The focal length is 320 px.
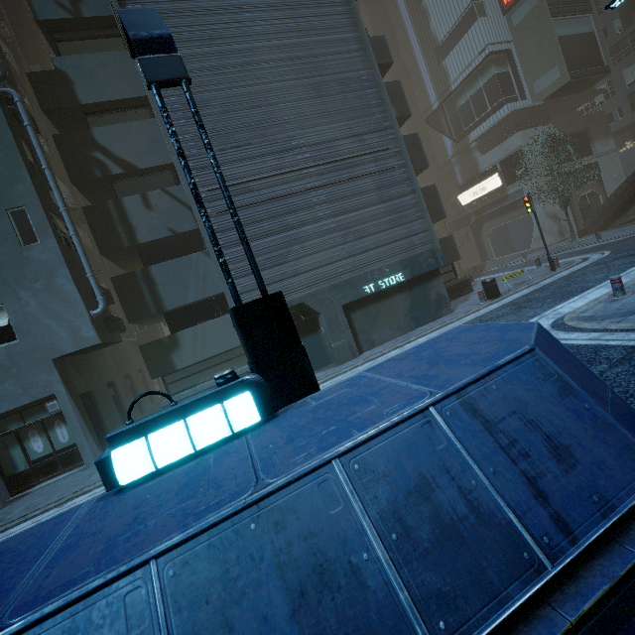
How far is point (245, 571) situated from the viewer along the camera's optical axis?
4.68 feet

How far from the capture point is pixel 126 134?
13.4 meters

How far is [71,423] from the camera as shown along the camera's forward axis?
11016 millimetres

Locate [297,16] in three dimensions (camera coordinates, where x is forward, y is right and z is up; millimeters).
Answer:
(12711, -814, 12056)

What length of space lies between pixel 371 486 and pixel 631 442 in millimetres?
1542

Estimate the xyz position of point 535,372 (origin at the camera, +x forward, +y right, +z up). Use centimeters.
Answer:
(208, 143, -36)

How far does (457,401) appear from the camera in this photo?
6.38 feet

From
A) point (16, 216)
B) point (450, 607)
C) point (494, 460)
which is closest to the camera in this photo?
point (450, 607)

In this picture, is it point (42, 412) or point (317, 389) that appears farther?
point (42, 412)

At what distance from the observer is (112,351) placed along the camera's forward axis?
56.4 ft

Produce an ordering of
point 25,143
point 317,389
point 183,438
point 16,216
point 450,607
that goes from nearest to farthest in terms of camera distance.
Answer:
point 450,607 → point 183,438 → point 317,389 → point 16,216 → point 25,143

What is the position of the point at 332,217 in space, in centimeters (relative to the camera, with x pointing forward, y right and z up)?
(1271, 62, 399)

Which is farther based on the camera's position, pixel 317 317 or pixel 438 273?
pixel 438 273

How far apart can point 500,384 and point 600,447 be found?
58 centimetres

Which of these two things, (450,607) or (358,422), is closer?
(450,607)

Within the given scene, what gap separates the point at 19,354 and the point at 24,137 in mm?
8233

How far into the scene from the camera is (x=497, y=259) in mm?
33031

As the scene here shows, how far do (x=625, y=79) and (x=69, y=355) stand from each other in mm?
56100

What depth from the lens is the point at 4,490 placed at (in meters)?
10.5

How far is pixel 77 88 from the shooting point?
509 inches

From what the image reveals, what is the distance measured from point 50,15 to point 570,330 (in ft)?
70.7

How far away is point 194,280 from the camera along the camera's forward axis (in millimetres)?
13867

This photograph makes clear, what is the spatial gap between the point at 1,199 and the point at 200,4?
9892mm
